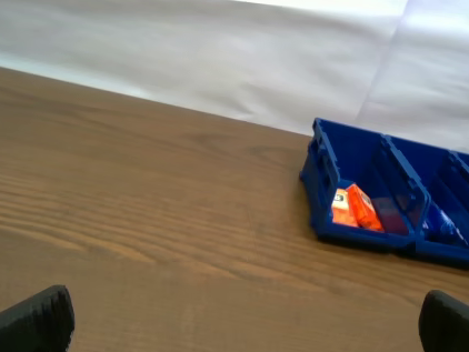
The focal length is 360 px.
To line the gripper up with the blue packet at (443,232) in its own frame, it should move 20.7 centimetres to the right and 15.4 centimetres down.
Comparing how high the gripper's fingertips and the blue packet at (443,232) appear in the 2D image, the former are lower.
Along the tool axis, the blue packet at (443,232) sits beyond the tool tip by 26.7 centimetres.
